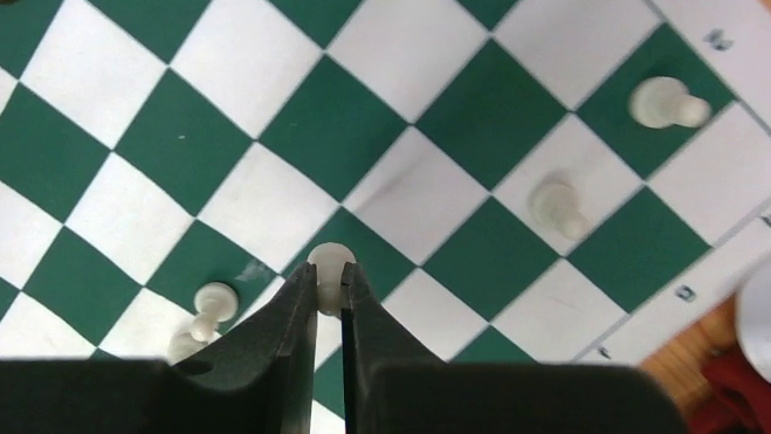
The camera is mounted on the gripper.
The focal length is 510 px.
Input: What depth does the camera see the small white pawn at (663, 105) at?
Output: 15.0 centimeters
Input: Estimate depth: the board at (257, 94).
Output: 16.5 centimeters
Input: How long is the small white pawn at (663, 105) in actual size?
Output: 2.2 centimeters
